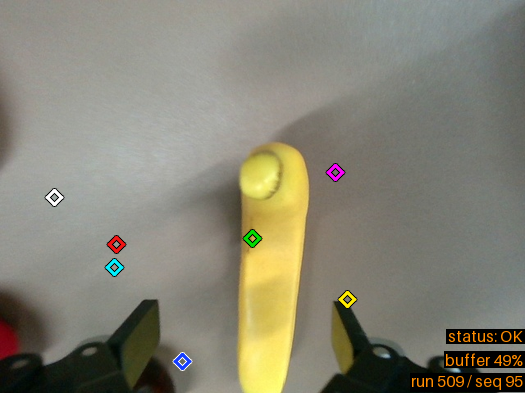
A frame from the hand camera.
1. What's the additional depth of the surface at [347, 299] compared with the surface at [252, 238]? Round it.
6cm
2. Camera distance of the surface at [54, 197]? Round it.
22cm
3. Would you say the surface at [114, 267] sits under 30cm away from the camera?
Yep
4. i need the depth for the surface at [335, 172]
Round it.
21cm
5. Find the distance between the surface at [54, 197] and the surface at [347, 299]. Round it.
22cm
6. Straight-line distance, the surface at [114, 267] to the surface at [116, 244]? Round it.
2cm
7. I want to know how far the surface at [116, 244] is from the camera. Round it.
23cm
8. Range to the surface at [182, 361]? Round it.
26cm
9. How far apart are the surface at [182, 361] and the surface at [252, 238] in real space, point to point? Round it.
15cm
